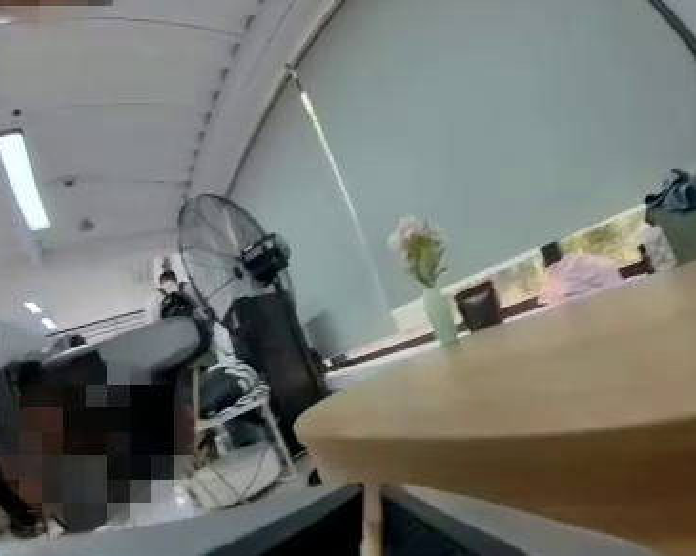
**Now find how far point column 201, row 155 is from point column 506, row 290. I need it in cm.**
293.8

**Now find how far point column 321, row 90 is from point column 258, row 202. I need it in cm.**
111.9

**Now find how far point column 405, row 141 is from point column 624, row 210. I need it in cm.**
99.7

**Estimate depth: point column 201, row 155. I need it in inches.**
107.4

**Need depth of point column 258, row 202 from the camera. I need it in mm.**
2554

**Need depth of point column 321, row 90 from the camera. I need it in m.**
1.781

